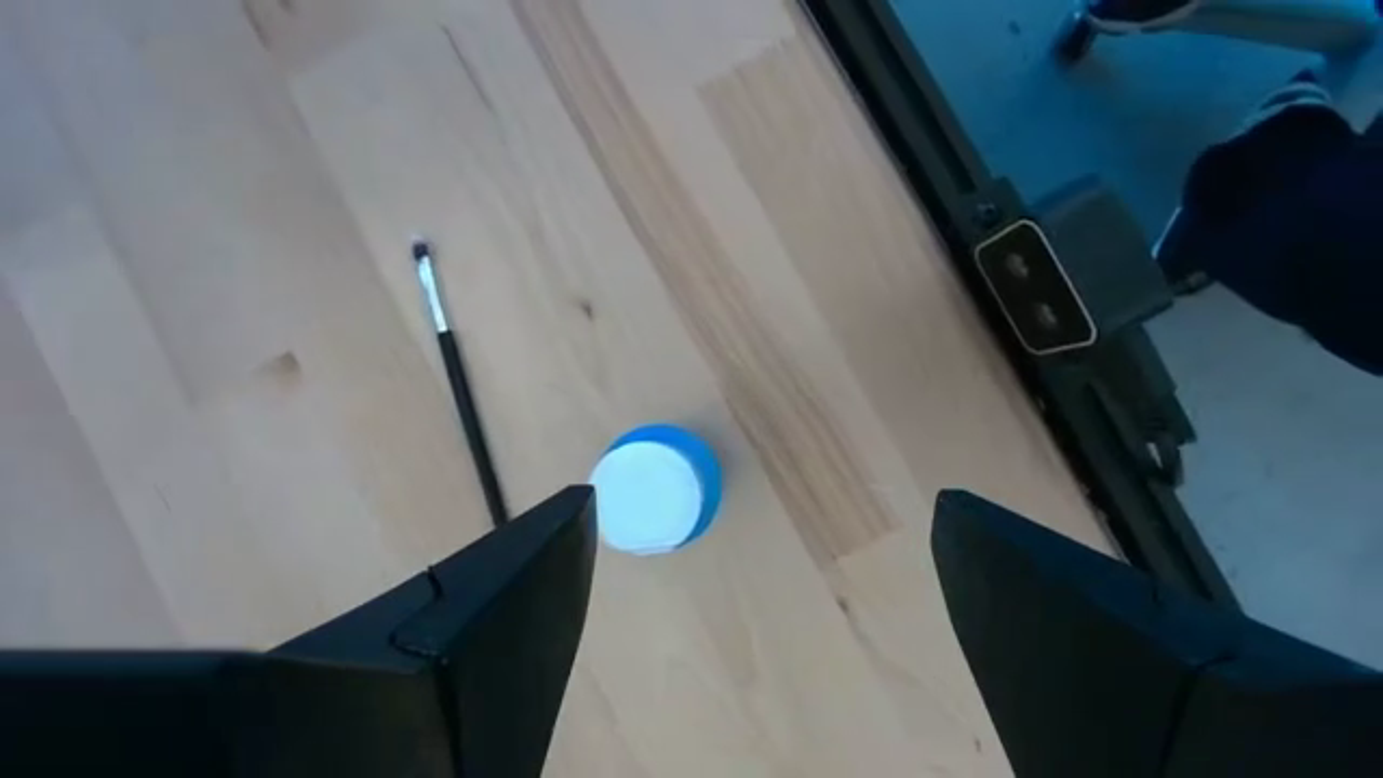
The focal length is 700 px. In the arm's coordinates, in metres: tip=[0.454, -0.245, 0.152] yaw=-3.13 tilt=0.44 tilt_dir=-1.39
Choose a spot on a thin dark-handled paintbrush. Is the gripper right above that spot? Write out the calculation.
Thin dark-handled paintbrush: at (454, 390)
Going straight down, the gripper lands at: (759, 481)
Error right in the picture ≈ -0.115 m
Error up in the picture ≈ 0.034 m
Picture right, in the arm's axes = (cos(yaw), sin(yaw)) = (cos(-3.13), sin(-3.13)) = (-1.000, -0.012)
Picture up, in the arm's axes = (-sin(yaw), cos(yaw)) = (0.012, -1.000)
Move = error right × picture right + error up × picture up = -0.115 × (-1.000, -0.012) + 0.034 × (0.012, -1.000) = (0.115, -0.033) m
Target = tip + move = (0.454, -0.245) + (0.115, -0.033) = (0.569, -0.278) m
Distance to move = √(0.115² + (-0.033)²) = 0.120 m
Lined up (within 0.02 m)? 0.120 ≥ 0.02, so no
